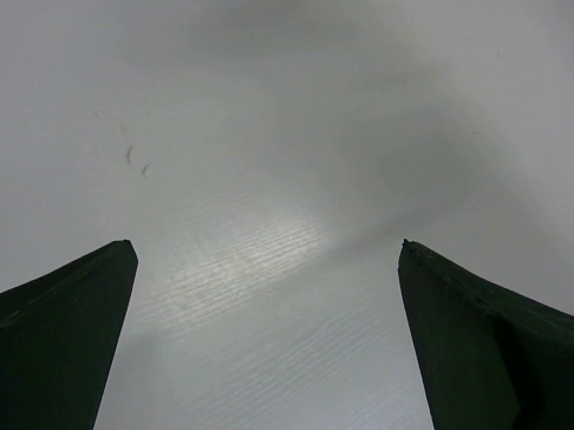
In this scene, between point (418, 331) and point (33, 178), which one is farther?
point (33, 178)

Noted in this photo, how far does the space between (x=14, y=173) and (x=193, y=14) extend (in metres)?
0.203

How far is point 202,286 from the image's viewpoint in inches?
13.69

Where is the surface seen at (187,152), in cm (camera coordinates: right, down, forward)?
(-8.0, -5.0, 36.8)

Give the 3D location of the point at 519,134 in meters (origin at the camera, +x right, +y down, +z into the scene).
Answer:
(0.277, -0.097, 0.548)

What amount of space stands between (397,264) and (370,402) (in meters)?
0.121

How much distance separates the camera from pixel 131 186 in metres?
0.344

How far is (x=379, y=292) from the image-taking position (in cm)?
41.1

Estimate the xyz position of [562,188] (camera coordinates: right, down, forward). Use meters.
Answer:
(0.333, -0.032, 0.556)

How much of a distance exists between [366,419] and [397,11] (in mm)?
423

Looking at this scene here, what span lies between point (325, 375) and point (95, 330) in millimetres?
280

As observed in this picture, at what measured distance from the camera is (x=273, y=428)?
34.4cm

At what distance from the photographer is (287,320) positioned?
1.211ft

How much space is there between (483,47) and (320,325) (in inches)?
16.10

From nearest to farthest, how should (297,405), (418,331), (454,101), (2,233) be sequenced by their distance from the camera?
(418,331) < (2,233) < (297,405) < (454,101)

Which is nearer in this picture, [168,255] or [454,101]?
[168,255]

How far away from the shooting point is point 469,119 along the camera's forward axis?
1.696ft

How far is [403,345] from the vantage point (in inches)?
16.06

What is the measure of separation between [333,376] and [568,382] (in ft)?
1.080

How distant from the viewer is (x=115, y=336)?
137 mm

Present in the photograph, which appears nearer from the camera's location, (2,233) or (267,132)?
(2,233)

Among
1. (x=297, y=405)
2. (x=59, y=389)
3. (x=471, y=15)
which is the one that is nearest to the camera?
(x=59, y=389)

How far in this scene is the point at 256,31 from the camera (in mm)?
427
